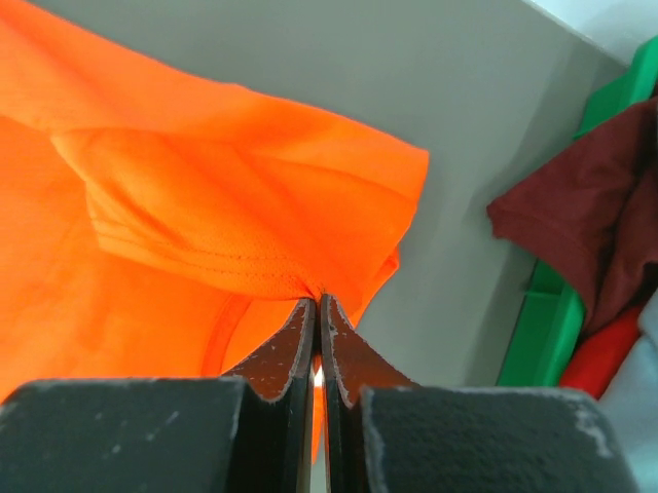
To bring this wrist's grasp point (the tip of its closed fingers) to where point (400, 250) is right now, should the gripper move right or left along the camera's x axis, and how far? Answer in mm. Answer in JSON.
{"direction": "right", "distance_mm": 54}

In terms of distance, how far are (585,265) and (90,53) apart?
0.32 meters

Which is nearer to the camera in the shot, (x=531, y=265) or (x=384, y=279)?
(x=384, y=279)

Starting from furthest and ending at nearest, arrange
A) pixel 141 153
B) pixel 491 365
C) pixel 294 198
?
pixel 491 365 > pixel 294 198 > pixel 141 153

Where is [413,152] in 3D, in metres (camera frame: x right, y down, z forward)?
(0.059, -0.068, 0.279)

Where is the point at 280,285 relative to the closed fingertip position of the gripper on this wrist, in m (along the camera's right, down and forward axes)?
(-0.018, -0.005, 0.027)

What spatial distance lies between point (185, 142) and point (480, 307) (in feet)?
0.76

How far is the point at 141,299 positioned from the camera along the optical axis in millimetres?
248

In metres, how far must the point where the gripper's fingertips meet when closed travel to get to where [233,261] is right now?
0.06

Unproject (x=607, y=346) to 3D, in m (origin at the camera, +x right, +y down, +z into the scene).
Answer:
(0.156, 0.054, 0.224)

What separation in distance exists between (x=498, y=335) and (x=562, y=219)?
0.10 meters

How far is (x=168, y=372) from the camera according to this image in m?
0.25

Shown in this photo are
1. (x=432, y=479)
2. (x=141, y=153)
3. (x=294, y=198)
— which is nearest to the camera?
(x=432, y=479)

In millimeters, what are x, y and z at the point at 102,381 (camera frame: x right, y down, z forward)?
(-19, 11, 34)

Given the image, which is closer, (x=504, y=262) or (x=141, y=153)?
(x=141, y=153)

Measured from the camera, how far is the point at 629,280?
0.693ft

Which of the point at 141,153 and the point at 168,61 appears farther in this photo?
the point at 168,61

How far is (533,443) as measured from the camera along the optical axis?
1.20 inches

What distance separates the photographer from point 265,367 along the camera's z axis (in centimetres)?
8.3

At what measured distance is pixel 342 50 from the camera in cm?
28.0

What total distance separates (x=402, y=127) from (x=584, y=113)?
155mm

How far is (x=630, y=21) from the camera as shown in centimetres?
29.1

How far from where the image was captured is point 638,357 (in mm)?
207

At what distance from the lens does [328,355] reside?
0.09m

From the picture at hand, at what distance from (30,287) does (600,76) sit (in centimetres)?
43.7

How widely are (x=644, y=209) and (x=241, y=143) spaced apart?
9.35 inches

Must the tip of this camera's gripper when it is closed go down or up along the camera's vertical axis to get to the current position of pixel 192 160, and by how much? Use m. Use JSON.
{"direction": "up", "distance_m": 0.073}
